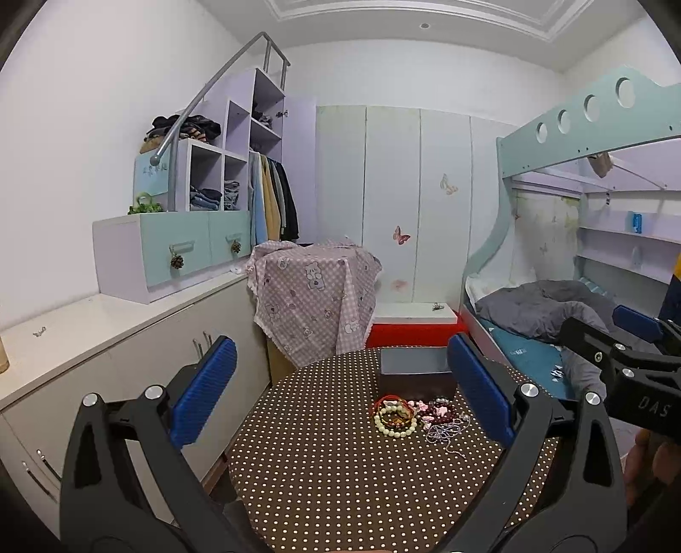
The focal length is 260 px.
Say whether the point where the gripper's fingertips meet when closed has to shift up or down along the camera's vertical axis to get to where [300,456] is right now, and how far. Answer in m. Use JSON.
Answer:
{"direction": "down", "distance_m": 0.233}

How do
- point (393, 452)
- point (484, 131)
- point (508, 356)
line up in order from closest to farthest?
point (393, 452) → point (508, 356) → point (484, 131)

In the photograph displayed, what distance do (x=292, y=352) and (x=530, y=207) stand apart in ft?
6.44

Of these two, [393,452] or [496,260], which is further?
[496,260]

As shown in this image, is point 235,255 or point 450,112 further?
point 450,112

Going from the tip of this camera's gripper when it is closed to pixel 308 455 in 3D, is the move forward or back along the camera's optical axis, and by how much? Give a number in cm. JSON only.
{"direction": "forward", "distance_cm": 16.2}

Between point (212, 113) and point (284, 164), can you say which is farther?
point (284, 164)

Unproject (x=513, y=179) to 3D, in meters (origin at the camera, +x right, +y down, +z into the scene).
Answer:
(1.280, -0.628, 1.596)

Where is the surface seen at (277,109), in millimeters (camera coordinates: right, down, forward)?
(-481, -1141, 1681)

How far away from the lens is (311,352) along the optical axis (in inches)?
48.16

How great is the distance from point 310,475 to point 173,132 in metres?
1.07

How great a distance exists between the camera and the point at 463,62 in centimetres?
151.7

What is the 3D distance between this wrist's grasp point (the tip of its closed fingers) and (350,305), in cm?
102.6

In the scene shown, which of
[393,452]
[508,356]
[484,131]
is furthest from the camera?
[484,131]

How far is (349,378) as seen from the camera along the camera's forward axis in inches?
19.52

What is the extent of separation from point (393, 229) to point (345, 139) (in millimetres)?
738

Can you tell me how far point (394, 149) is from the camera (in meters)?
1.73

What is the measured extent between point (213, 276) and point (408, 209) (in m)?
1.34

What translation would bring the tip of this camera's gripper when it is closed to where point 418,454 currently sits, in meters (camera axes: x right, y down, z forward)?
(0.108, 0.236, 0.157)

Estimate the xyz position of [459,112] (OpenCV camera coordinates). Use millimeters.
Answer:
(890, -1135, 1609)

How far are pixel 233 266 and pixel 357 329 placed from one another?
0.66 meters

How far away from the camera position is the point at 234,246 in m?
1.18

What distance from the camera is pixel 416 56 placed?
1.57 meters

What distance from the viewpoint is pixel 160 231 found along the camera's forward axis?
0.72 m

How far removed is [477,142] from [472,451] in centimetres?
196.4

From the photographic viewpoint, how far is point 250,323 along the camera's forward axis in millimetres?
1171

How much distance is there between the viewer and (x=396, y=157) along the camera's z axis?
5.697 ft
